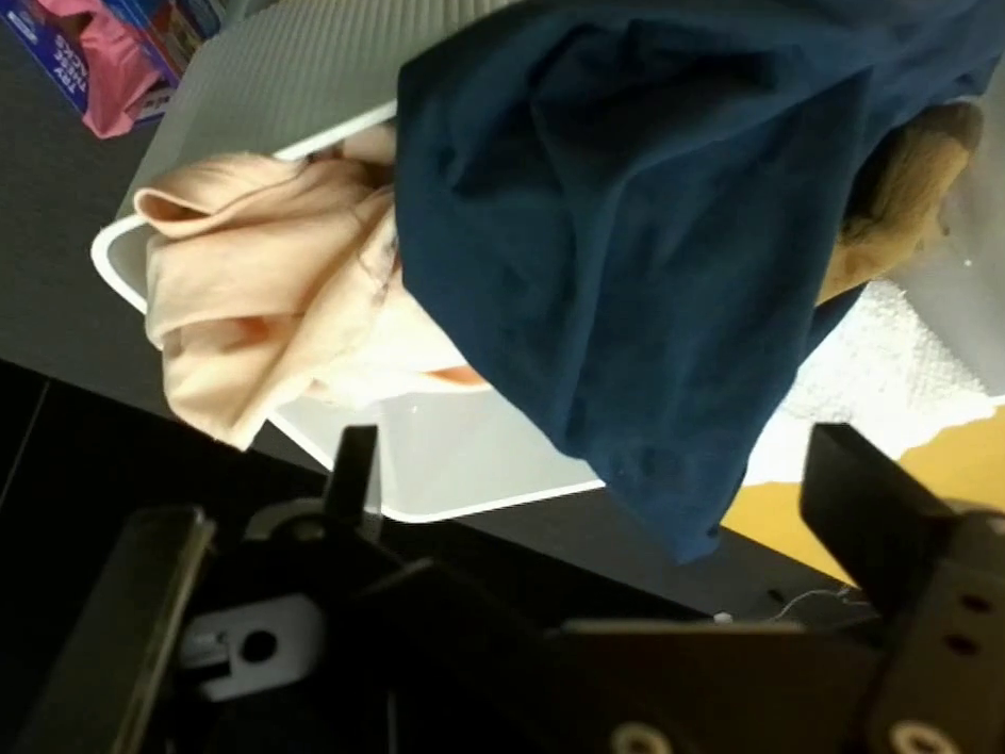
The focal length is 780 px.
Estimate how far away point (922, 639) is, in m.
0.083
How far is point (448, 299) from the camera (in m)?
0.274
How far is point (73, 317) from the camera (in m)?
1.700
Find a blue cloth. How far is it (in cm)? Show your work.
Location: (644, 124)
Endpoints: (455, 36), (826, 263)
Apparent size = sqrt((826 - 455)**2 + (263 - 36)**2) = 435 px
Physical size ~ 13.2 cm
Distance = focal length * physical size / apparent size = 780 * 13.2 / 435 = 23.7 cm
